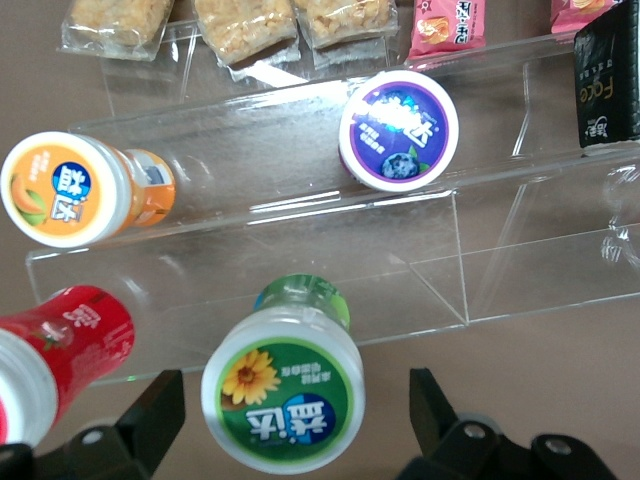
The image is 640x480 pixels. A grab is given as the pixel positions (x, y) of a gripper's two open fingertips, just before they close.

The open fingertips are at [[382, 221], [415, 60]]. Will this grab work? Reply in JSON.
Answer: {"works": true}

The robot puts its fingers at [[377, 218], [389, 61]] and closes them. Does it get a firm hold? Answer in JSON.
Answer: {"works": true}

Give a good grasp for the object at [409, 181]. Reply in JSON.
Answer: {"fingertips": [[342, 83], [433, 196]]}

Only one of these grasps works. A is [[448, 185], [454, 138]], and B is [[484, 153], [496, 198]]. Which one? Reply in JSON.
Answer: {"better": "B", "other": "misses"}

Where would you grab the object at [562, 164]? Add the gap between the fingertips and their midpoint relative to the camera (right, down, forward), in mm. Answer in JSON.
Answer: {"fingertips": [[507, 158], [510, 190]], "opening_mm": 28, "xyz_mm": [161, -58, 335]}

